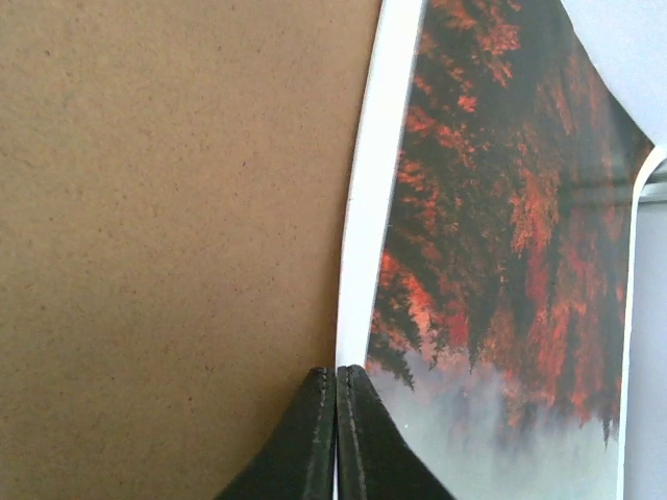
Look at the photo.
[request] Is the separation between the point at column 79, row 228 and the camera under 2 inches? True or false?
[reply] false
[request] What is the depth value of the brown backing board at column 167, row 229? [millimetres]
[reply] 79 millimetres or so.
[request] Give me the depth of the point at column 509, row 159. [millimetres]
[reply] I'd estimate 163 millimetres.
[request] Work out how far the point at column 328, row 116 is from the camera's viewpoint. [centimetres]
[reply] Depth: 10.7 centimetres.
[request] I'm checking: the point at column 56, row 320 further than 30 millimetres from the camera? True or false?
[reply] true
